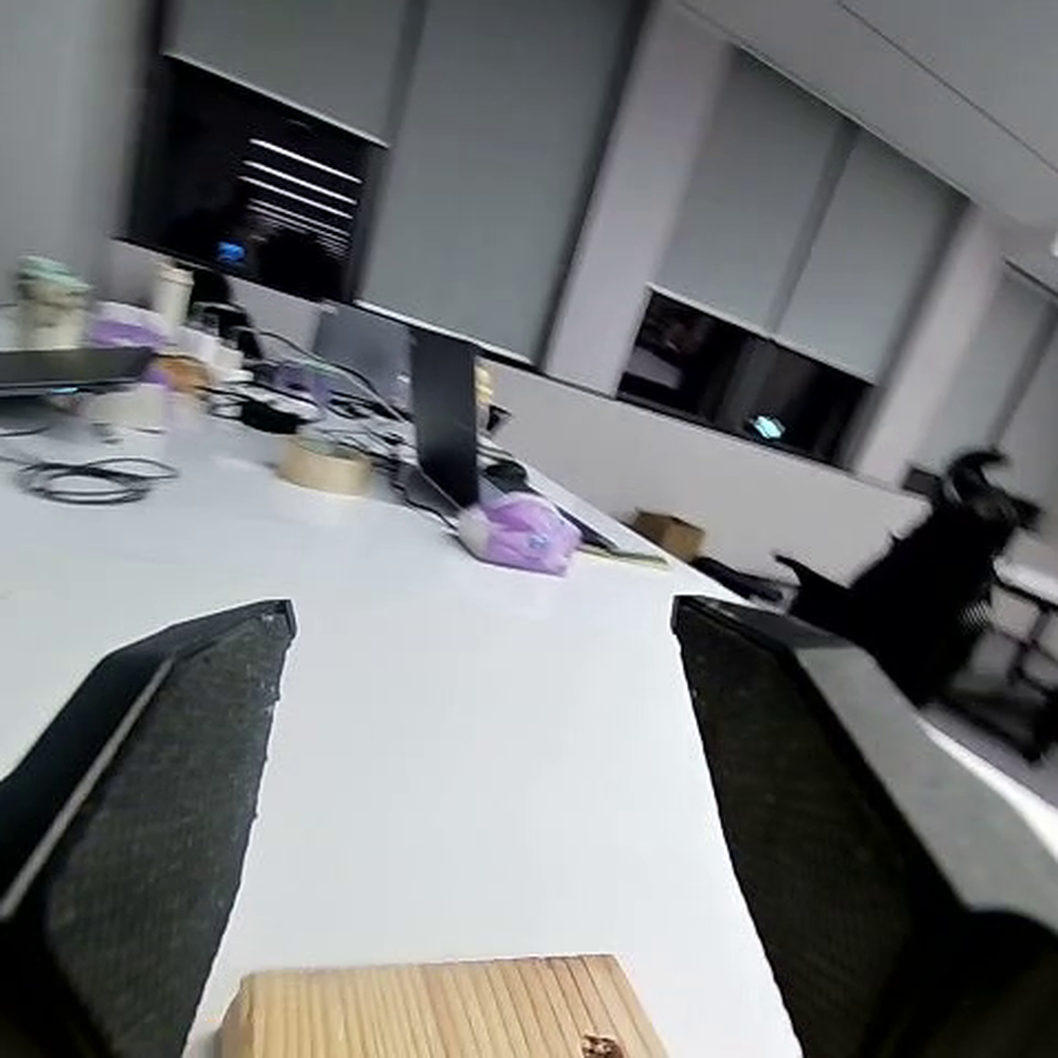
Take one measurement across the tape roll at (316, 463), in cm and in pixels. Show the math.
True size ≈ 10.8 cm
Edge pixels: (284, 455), (369, 479)
Size in pixels = √((369 - 284)² + (479 - 455)²) = 88 px
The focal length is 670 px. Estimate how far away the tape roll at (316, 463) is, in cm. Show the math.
Distance = focal length × true size / size in pixels = 670 × 10.8 / 88 = 82.2 cm
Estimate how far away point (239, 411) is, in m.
1.073
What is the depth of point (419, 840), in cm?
30.4
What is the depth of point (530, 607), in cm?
65.5
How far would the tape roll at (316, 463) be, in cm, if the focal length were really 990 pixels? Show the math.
Distance = focal length × true size / size in pixels = 990 × 10.8 / 88 = 121.5 cm
